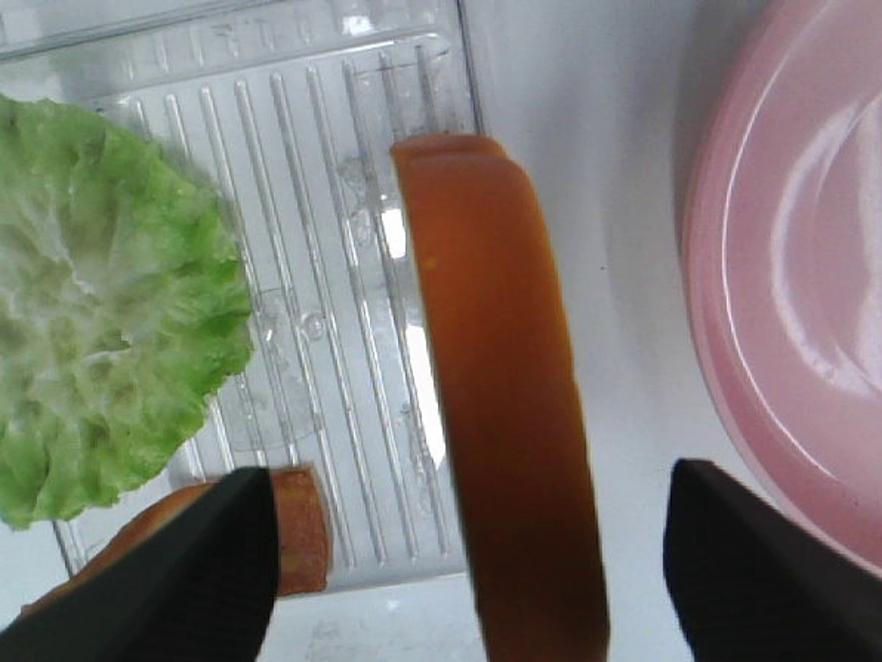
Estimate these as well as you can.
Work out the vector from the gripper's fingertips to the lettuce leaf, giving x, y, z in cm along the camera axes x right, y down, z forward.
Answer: -10.3, -3.9, 10.0
